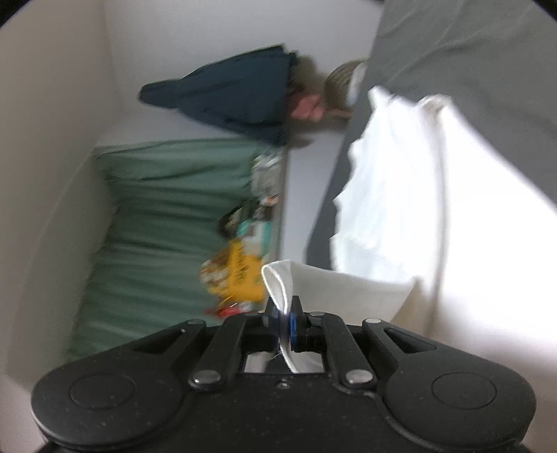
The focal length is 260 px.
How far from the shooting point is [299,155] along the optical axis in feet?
4.931

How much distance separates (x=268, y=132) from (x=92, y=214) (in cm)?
137.4

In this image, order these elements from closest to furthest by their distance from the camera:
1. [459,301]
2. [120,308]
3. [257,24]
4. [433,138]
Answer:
[459,301] < [433,138] < [257,24] < [120,308]

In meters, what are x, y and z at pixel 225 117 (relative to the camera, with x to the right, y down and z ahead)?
(-0.323, -0.688, 1.299)

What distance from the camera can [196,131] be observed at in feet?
4.842

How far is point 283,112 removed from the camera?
1.326 meters

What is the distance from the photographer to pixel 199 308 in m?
1.582

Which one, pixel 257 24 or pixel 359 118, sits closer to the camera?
pixel 359 118

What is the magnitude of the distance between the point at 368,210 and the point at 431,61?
24.9cm

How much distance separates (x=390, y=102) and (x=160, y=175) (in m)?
1.600

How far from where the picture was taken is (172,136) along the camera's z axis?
145.0 centimetres

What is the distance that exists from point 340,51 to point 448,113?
1564 millimetres

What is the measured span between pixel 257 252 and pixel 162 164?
0.840m

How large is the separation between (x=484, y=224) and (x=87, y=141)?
1.977m

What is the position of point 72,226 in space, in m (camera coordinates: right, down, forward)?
(-1.408, -0.106, 1.314)

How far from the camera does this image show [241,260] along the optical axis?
4.902 feet

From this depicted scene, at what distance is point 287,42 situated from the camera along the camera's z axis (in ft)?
4.181

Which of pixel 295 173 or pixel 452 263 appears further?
pixel 295 173

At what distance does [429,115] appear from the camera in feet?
0.718

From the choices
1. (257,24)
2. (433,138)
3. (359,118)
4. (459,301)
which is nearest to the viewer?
(459,301)

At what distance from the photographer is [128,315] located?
1457mm

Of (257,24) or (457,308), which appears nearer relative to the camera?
(457,308)

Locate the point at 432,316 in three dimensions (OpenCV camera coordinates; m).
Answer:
(0.141, 0.071, 0.210)
